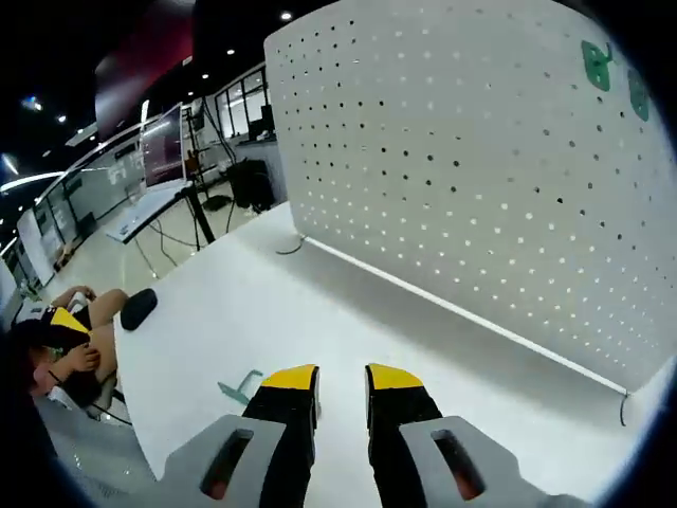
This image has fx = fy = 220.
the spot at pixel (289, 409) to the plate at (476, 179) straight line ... 21.0 centimetres
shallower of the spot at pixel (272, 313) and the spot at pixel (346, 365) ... the spot at pixel (346, 365)
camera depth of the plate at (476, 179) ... 16.3 centimetres
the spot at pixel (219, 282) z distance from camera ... 34.0 centimetres
